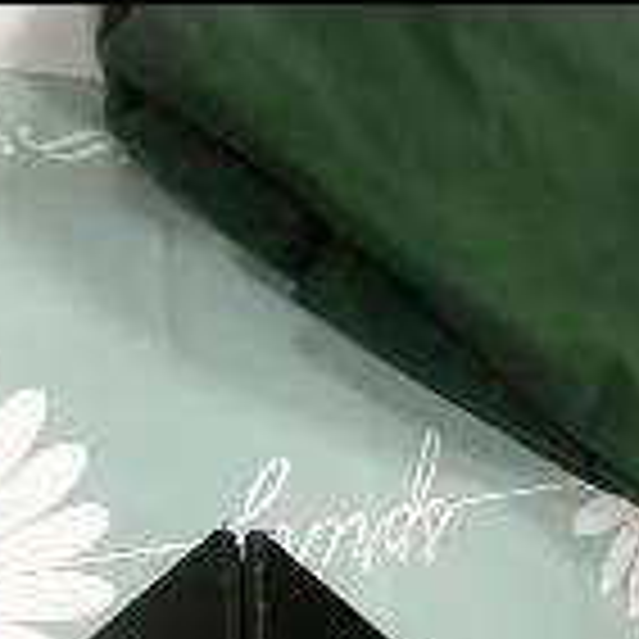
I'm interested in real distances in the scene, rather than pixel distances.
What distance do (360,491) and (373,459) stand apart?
1.2 centimetres

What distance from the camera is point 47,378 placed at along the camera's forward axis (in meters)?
0.291

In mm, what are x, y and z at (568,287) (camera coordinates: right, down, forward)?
(88, -11, 393)

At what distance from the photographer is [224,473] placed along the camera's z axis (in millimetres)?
323

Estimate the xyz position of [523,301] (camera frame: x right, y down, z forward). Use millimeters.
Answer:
(69, -6, 376)

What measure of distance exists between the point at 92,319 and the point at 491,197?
0.149 metres

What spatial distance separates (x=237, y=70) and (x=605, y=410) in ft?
0.590

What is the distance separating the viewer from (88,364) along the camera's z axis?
0.298 meters

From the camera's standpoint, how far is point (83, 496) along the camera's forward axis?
0.969 feet

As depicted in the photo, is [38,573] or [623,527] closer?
[38,573]

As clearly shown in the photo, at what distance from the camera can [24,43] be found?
292mm

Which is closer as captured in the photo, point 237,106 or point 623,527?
point 237,106

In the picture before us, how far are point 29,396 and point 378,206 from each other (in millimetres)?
124

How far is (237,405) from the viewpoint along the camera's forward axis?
0.327 m

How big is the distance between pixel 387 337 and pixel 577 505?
0.114 metres

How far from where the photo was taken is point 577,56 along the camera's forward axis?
40.7cm

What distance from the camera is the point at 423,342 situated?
0.368m

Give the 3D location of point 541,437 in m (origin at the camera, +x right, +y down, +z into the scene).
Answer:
(0.079, 0.042, 0.393)

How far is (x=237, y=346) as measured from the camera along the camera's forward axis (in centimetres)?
32.8

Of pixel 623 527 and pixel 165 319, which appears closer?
pixel 165 319

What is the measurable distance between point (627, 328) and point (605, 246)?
0.102 ft
